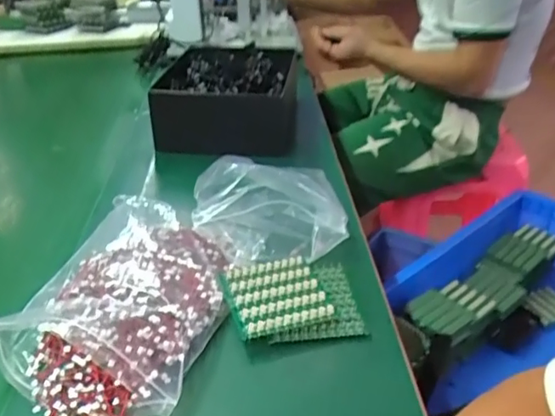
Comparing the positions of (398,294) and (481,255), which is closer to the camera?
(398,294)

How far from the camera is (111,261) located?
484mm

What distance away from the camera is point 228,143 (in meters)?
0.907

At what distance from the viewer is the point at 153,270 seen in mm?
452

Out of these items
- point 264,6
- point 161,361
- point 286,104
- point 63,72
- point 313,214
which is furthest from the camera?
point 63,72

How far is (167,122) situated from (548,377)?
2.335 ft

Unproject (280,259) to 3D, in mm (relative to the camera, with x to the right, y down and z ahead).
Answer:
(3, 47, 500)

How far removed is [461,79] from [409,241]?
38.8 centimetres

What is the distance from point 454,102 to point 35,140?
1198 millimetres

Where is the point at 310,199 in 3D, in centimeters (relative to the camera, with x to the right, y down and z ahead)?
(3.3, -0.8, 53.7)

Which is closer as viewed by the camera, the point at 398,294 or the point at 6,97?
the point at 398,294

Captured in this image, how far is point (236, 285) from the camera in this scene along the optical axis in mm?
475

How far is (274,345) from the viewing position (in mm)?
432

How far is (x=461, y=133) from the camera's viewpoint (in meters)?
1.208

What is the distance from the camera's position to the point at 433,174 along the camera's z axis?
1.268 metres

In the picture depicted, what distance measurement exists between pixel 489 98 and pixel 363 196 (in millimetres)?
406

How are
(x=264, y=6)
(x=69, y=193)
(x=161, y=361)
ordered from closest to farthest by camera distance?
(x=161, y=361)
(x=264, y=6)
(x=69, y=193)

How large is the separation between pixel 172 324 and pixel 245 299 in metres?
0.070

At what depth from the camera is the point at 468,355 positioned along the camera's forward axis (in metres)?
0.938

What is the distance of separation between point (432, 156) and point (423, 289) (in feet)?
1.394

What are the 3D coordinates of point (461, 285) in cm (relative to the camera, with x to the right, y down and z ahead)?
(32.3, 13.6, 95.4)

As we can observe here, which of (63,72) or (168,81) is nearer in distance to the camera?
(168,81)

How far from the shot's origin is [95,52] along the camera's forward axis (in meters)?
1.390
